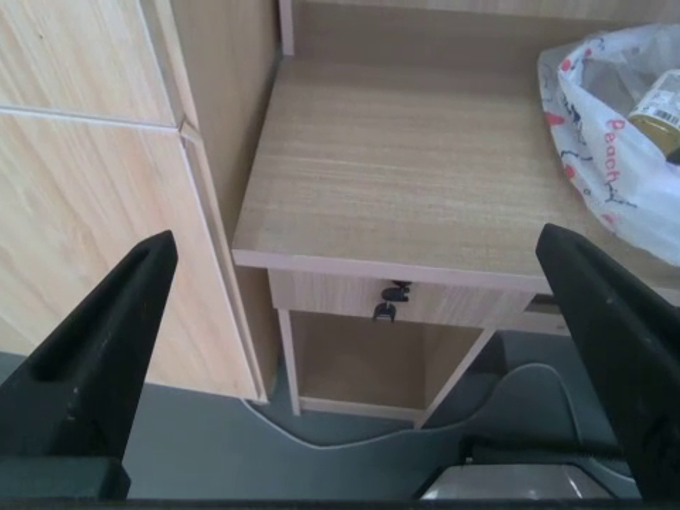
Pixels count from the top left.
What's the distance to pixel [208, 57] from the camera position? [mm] 413 mm.
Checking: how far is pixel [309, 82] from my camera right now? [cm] 61.4 cm.
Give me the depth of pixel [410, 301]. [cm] 53.8 cm.
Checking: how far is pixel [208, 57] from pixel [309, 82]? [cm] 22.1 cm.
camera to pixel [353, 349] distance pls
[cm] 104.9 cm.
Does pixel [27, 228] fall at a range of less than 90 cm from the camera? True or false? True.
